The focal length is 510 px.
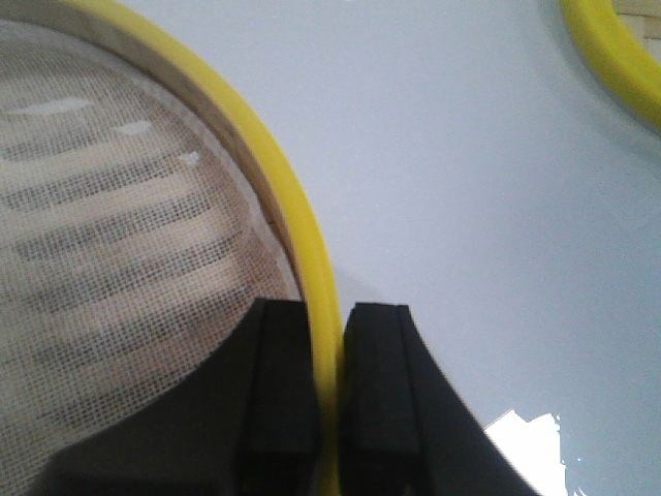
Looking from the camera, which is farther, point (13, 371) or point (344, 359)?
point (13, 371)

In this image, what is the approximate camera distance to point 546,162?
254 mm

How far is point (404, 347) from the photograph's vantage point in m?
0.10

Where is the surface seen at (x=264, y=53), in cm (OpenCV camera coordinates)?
(-3.5, -8.9, 26.4)

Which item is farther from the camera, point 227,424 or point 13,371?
point 13,371

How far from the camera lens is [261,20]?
27.0 cm

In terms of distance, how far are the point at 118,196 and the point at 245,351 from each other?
0.289 ft

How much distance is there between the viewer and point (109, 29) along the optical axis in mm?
136

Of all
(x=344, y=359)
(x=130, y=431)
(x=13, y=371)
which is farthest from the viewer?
(x=13, y=371)

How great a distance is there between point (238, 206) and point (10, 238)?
66mm

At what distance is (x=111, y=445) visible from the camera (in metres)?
0.07

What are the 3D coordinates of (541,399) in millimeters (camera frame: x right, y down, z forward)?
(91, 75, 220)

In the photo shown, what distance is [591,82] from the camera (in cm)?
27.0

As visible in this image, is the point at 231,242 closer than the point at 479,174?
Yes

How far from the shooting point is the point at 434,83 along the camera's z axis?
26.5 cm

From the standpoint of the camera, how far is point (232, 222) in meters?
0.15

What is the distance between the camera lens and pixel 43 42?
0.15 metres

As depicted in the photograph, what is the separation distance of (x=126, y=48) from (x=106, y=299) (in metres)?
0.07

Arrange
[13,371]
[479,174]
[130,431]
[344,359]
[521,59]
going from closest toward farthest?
[130,431], [344,359], [13,371], [479,174], [521,59]

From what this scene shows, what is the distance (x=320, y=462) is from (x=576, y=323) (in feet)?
0.60

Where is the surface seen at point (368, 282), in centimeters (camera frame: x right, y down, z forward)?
(1.7, 2.6, 23.1)

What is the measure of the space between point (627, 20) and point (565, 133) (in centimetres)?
7.5

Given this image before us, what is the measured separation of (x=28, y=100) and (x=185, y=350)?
9.1 cm
